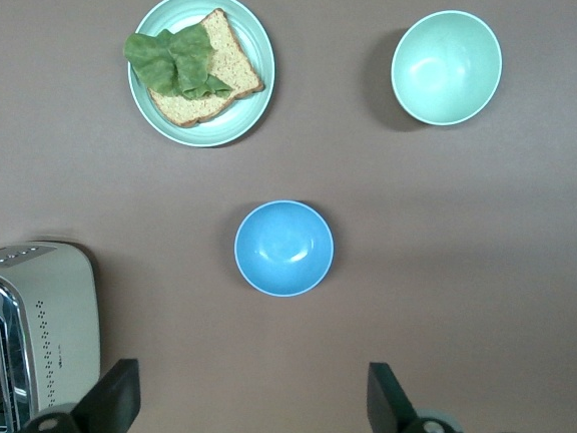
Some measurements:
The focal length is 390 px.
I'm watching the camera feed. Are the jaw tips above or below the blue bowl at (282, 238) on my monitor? Below.
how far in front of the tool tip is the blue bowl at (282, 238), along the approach 0.415 metres.
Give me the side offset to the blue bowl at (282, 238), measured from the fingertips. Right 0.016 metres.
